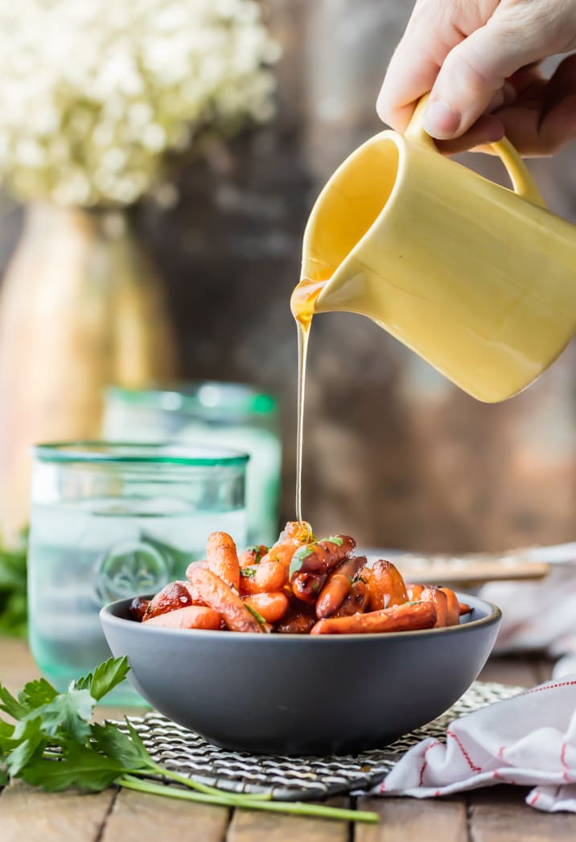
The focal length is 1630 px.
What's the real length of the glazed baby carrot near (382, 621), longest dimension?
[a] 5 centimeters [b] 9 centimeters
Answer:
[a]
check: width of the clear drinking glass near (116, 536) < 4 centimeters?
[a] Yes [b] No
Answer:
[b]
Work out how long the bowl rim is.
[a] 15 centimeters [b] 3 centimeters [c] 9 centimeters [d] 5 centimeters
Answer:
[a]
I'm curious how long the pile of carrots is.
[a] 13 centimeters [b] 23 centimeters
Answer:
[a]
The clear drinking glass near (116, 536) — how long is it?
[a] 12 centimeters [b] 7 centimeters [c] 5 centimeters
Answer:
[a]
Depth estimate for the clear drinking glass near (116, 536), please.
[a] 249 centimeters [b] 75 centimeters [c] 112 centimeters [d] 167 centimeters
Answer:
[b]
